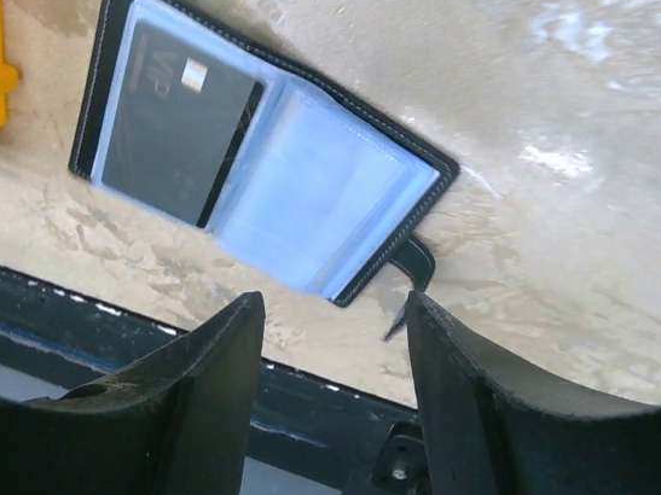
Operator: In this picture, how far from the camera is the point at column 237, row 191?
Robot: I'd say 22.4 centimeters.
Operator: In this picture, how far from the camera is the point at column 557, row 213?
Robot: I'd say 20.2 centimeters.
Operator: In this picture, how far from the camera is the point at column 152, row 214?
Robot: I'd say 26.2 centimeters.
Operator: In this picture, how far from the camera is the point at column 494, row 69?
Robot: I'd say 17.7 centimeters.
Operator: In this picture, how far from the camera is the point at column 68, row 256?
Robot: I'd say 30.2 centimeters.
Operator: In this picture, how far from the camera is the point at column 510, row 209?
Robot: I'd say 20.7 centimeters.
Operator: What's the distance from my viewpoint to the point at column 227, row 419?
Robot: Roughly 10.2 centimeters.
